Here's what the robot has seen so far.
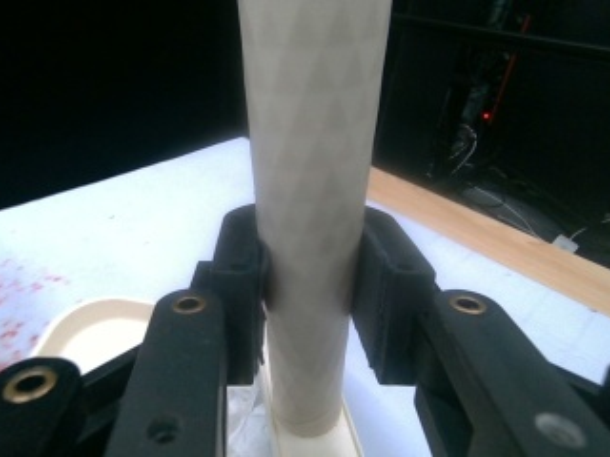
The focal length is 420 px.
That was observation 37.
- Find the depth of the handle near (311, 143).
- It's about 7.3 cm away.
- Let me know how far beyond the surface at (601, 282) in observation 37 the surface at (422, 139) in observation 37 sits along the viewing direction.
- I'd say 110.0 cm.
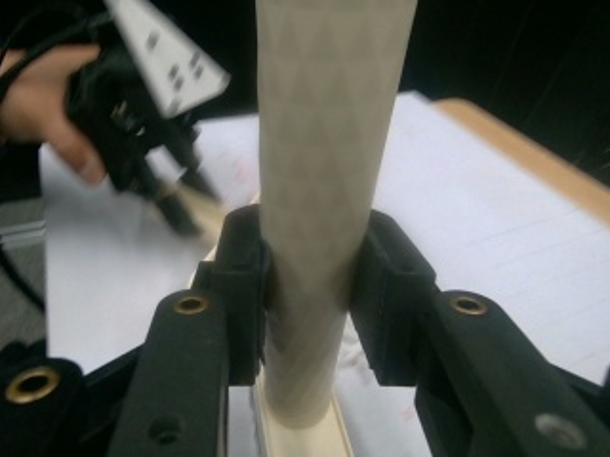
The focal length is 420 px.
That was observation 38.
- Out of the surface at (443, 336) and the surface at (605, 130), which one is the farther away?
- That would be the surface at (605, 130).
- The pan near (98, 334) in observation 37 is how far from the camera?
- That's 23.6 cm.
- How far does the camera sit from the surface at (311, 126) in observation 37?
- Its depth is about 7.1 cm.
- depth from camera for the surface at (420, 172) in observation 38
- The camera is 44.6 cm from the surface at (420, 172) in observation 38.
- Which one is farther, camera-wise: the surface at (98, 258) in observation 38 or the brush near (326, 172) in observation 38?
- I'd go with the surface at (98, 258) in observation 38.
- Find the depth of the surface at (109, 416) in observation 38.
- Its depth is about 6.2 cm.
